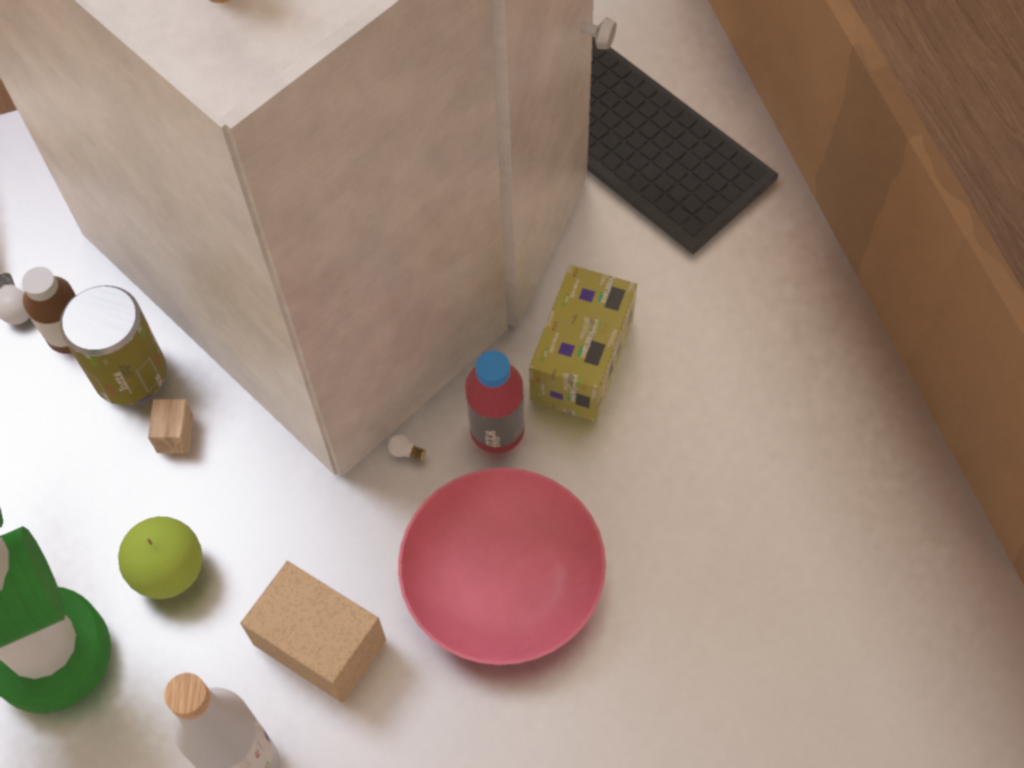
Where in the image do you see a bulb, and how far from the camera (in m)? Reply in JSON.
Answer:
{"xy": [11, 301], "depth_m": 1.418}

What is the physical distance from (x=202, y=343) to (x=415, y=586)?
331mm

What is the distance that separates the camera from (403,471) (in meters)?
1.362

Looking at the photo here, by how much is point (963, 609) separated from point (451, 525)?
465 millimetres

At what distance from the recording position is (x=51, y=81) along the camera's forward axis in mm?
1139

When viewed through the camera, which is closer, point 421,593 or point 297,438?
point 421,593

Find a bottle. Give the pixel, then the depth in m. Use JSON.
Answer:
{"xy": [217, 726], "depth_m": 1.078}

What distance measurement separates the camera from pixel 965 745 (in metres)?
1.233

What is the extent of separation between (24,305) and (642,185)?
0.621 meters

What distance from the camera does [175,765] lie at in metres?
1.241

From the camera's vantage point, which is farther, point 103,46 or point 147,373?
point 147,373

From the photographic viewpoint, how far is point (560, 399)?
136.6 cm

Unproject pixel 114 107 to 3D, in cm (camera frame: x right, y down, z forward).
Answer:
(-28.8, -20.1, 104.8)

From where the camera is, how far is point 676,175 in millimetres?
1490

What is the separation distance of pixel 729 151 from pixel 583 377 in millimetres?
337

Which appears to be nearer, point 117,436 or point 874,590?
point 874,590

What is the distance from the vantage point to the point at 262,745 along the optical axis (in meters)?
1.163

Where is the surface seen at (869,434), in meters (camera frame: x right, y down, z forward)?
(0.339, 0.048, 1.369)

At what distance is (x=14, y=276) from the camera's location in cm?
147.2
